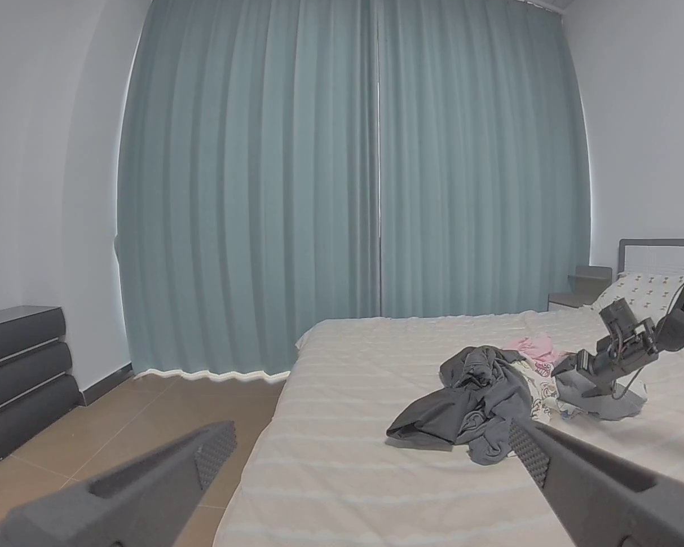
Point x=378, y=250 has a depth from the camera of 6 feet.
Measured from the camera, point x=387, y=411 is 2 feet away.
From the lens, point x=342, y=91 is about 5 feet away.
The estimated depth of point x=149, y=279 from the camera is 6 feet.
From the viewpoint of this photo, point x=566, y=212 is 6 feet away.
From where the picture was taken, point x=588, y=186 is about 6 feet away.
Point x=236, y=189 has a depth from the camera of 5 feet.
